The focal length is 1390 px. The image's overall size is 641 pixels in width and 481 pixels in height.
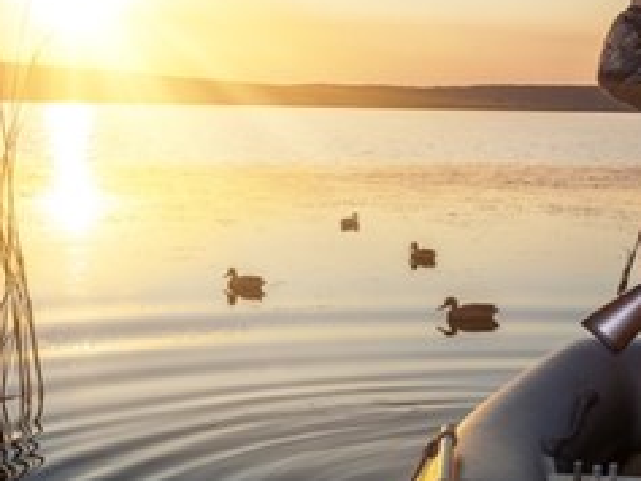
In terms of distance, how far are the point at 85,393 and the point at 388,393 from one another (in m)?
2.04

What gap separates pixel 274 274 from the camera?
1486 centimetres

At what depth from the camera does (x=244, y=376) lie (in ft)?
32.3

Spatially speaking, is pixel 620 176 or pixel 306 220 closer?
pixel 306 220

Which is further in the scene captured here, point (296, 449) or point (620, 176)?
point (620, 176)

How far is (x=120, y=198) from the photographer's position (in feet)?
76.9

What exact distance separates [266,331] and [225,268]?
358 centimetres

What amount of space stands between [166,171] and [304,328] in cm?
2024

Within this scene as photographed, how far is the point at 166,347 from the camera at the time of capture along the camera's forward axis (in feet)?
35.8

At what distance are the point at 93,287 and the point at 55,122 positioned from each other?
66.2m

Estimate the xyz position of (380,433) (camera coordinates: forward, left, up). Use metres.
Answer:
(8.38, -0.35, -1.15)

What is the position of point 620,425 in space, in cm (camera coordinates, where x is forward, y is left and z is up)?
(612, -128, -79)

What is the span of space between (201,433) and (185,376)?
161cm

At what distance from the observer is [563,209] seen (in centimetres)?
2239

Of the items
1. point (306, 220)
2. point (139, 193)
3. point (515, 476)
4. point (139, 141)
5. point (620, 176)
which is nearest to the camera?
point (515, 476)

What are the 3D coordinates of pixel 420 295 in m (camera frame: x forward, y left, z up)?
(13.73, -0.97, -0.54)

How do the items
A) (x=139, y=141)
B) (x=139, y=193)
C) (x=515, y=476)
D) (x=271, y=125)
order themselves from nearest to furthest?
(x=515, y=476) → (x=139, y=193) → (x=139, y=141) → (x=271, y=125)

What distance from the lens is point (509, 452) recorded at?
16.4 feet

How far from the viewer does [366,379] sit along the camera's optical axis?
994 cm

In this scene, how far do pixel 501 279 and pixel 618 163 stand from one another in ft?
78.7

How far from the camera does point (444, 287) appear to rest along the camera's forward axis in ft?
46.8

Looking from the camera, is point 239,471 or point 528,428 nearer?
point 528,428

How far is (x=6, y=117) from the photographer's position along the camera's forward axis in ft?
23.8
